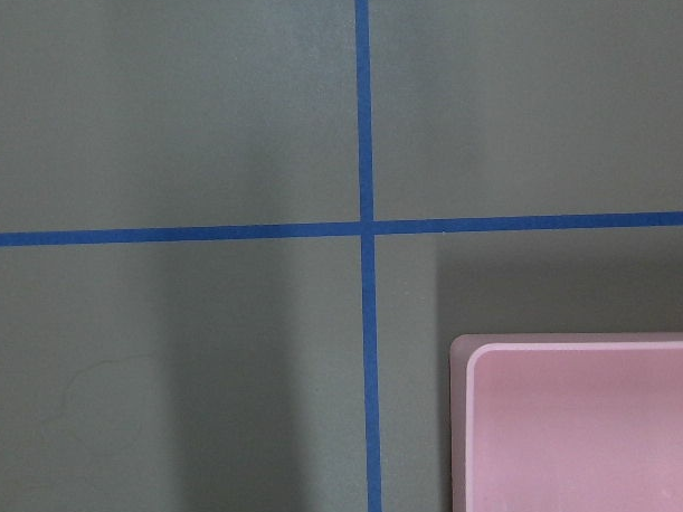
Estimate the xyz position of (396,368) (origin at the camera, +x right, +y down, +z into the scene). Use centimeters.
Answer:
(4.0, 8.2, 38.0)

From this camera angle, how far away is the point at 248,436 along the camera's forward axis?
38.3 cm

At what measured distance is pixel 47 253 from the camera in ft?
1.275

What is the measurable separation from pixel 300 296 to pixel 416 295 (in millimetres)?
86

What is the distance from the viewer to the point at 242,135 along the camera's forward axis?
38.5 cm

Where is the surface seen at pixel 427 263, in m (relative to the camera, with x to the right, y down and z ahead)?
(0.063, 0.005, 0.380)

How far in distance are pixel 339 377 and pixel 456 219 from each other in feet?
0.475

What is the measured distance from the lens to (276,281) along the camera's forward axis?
0.383 m

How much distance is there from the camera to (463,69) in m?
0.381

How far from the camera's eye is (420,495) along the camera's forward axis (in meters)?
0.377

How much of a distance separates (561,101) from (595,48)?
47 millimetres

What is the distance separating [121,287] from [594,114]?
37.3 centimetres

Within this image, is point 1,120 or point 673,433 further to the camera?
point 1,120

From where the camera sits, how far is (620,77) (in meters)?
0.378

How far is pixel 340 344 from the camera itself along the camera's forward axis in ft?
1.252

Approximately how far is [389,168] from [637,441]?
265 mm

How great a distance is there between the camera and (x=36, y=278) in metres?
0.389

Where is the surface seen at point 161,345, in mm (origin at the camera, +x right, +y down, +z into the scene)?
(-133, 67, 385)

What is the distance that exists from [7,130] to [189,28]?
15.8 centimetres
